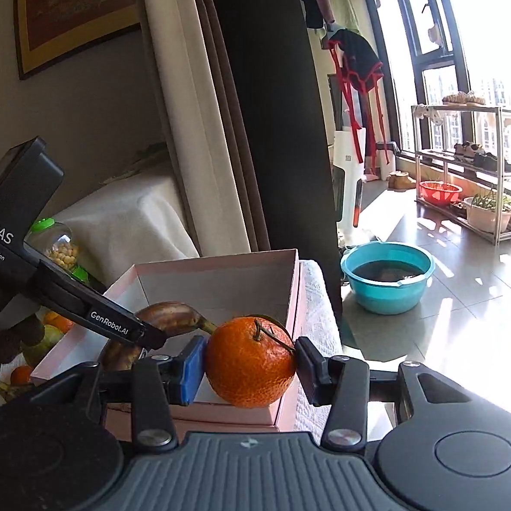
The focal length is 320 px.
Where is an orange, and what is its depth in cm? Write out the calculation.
Location: (249, 368)
Edge pixels: (205, 362), (294, 362)
Size in the image = 294 - 205 = 89 px
True size ~ 3.6 cm
Depth = focal length * true size / size in the image = 320 * 3.6 / 89 = 12.9 cm
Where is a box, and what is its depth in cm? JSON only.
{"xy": [225, 288], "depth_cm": 35.0}
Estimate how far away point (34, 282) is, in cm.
15.6
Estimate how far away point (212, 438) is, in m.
0.055
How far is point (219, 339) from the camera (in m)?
0.128
